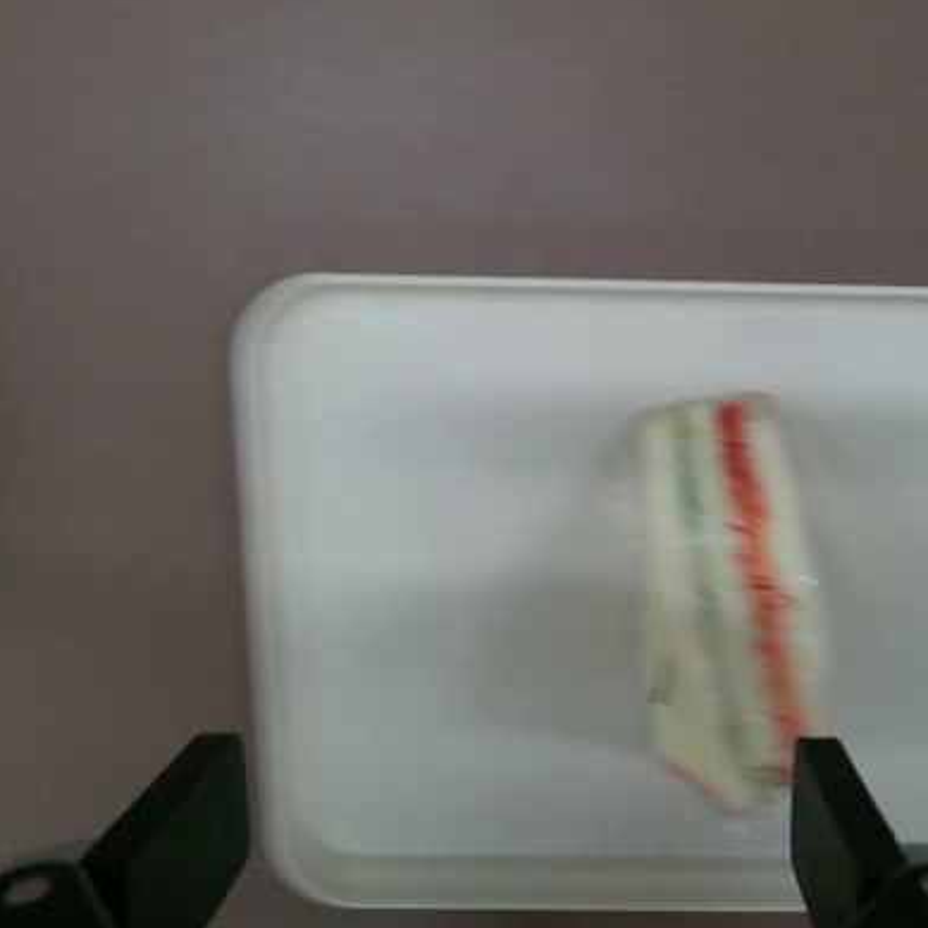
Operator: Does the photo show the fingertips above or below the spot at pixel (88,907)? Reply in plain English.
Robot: The fingertips appear above the spot at pixel (88,907) in the photo.
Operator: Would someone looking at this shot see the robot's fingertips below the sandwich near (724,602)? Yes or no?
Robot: Yes.
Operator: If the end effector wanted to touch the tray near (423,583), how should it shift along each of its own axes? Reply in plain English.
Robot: In the end effector's own frame, reaching the tray near (423,583) takes a move of 0.056 metres left, 0.035 metres down and 0.205 metres forward.
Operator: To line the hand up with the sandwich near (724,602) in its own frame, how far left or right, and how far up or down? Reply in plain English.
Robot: To line the gripper up with the sandwich near (724,602) in its own frame, it should move 0.057 metres right and 0.025 metres down.
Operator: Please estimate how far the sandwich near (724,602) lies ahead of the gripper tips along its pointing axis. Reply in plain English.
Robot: The axial distance from the jaws to the sandwich near (724,602) is 0.151 metres.
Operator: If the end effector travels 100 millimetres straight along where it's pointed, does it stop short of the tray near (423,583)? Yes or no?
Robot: Yes
